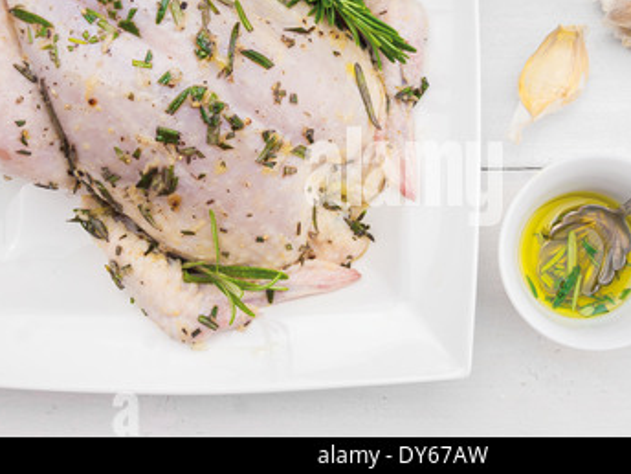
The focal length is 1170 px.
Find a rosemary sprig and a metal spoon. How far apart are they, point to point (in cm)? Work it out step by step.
Rosemary sprig: pixel (233, 278), depth: about 44.2 cm
Metal spoon: pixel (619, 217), depth: about 45.3 cm
Gap across the image: about 15.0 cm
Depth gap = 45.3 - 44.2 = 1.1 cm
Distance = sqrt(gap across the image^2 + depth gap^2) = sqrt(15.0^2 + 1.1^2) = 15.0 cm
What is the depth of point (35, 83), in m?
0.41
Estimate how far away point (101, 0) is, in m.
0.41
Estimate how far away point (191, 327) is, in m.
0.45
